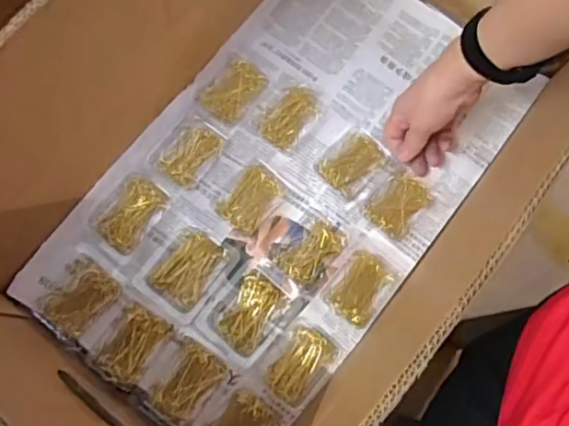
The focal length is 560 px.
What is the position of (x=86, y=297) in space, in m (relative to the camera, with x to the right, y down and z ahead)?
(-0.203, 0.087, 0.586)

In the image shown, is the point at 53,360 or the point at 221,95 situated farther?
the point at 221,95

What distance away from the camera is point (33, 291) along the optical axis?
1.904 feet

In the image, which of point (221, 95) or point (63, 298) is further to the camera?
point (221, 95)

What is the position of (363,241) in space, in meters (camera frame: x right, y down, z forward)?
(0.087, 0.032, 0.618)

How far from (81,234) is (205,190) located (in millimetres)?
136

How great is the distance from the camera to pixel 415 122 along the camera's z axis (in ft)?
1.874

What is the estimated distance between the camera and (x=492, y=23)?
43.5 centimetres

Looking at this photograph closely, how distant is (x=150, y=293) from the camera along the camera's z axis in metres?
0.590

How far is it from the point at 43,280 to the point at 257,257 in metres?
0.218

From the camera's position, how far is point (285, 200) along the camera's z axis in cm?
62.5

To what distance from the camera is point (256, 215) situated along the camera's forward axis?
60.9 centimetres

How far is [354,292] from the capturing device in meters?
0.586

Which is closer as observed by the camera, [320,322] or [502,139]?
[320,322]

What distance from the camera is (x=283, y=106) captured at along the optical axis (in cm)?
63.5

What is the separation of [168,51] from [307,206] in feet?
0.725

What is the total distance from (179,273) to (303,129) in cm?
20.9

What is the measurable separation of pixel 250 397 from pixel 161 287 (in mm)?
143

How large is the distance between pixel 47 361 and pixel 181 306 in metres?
0.131

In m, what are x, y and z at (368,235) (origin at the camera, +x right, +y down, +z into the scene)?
(0.094, 0.025, 0.620)

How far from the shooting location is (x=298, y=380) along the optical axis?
1.868 ft
